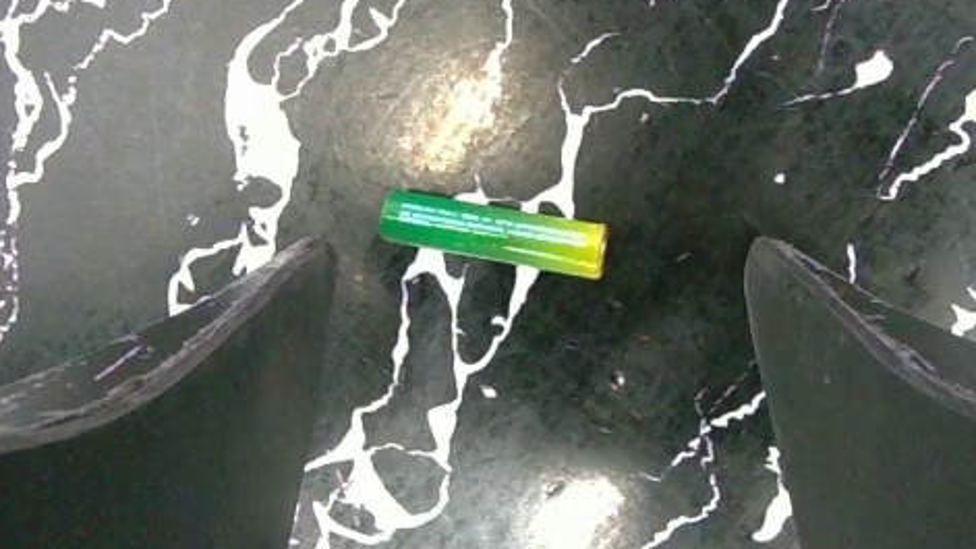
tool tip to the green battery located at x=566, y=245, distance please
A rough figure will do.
6 mm.
